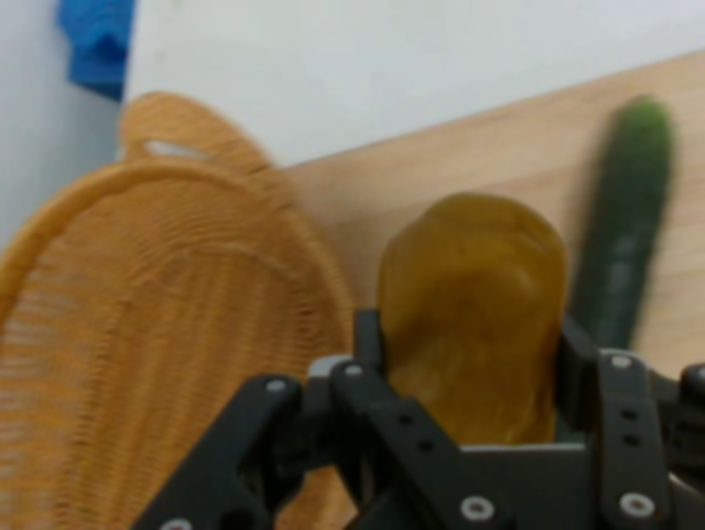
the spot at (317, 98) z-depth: 44 cm
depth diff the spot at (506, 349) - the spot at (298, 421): 3 cm
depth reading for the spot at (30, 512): 46 cm
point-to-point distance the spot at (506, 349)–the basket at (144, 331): 34 cm
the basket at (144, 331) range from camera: 45 cm
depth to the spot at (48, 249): 42 cm
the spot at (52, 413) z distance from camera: 46 cm
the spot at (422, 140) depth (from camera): 41 cm
